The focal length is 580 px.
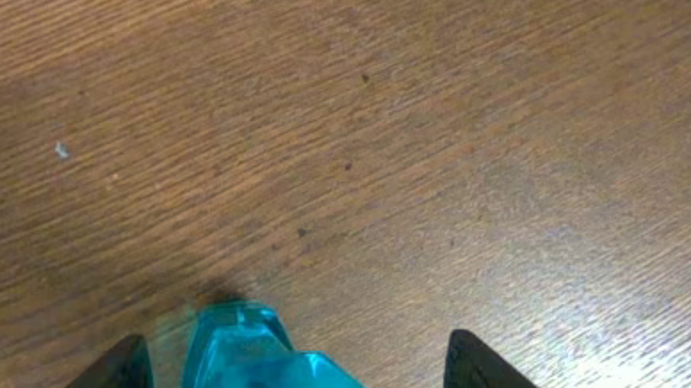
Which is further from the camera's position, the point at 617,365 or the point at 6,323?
the point at 617,365

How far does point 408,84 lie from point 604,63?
0.294 ft

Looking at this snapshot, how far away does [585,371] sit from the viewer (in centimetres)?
23.7

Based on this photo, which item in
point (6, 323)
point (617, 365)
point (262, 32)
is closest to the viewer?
point (6, 323)

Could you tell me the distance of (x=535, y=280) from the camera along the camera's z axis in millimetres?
236

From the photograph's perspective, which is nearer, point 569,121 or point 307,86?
point 307,86

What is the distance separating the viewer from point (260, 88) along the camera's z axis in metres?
0.218

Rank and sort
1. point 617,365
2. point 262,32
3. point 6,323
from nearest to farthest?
point 6,323
point 262,32
point 617,365

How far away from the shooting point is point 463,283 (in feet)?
0.753

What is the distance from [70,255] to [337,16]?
5.31 inches

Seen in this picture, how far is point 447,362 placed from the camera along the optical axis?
0.323 feet

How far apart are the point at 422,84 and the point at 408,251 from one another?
0.067 metres

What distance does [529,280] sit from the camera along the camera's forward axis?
23.6 centimetres

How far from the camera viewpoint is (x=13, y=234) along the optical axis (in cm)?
19.4

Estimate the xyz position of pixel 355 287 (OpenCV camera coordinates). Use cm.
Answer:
(0.3, 3.5, 22.0)

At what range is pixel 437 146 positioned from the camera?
23.2 centimetres

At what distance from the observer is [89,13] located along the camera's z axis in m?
0.206

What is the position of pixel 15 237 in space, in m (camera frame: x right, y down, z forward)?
(-0.115, 0.015, 0.194)

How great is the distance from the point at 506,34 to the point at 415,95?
4.9 centimetres

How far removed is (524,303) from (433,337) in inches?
1.56

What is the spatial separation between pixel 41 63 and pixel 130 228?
69 millimetres

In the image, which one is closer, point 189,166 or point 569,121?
point 189,166

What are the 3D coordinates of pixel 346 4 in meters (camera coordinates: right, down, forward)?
(0.000, -0.076, 0.230)
